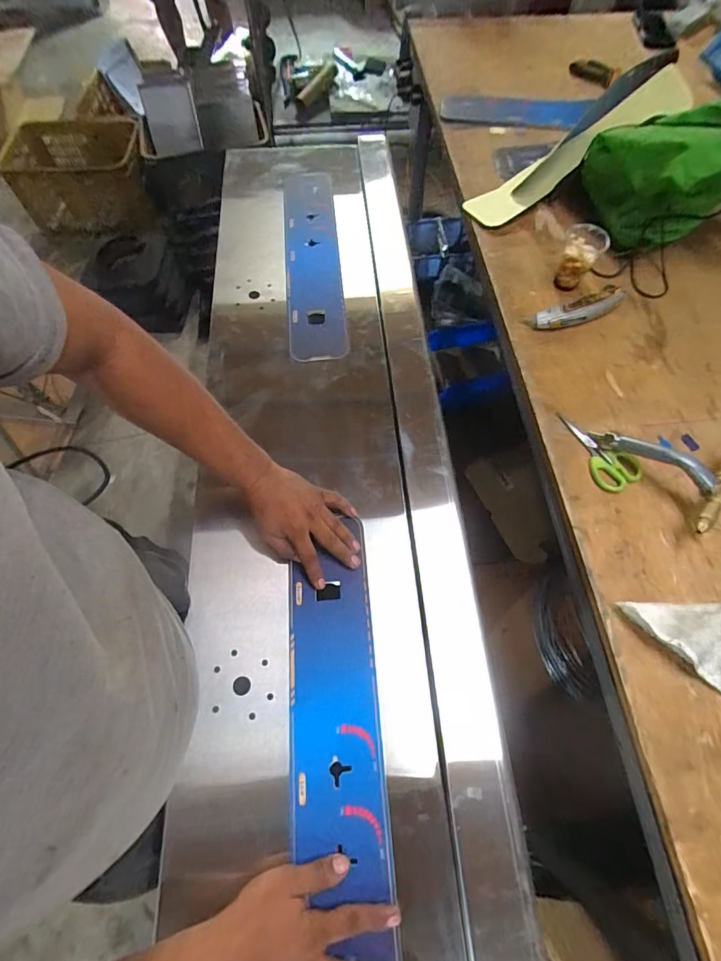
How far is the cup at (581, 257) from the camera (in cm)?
68.3
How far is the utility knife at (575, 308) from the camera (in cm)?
67.2
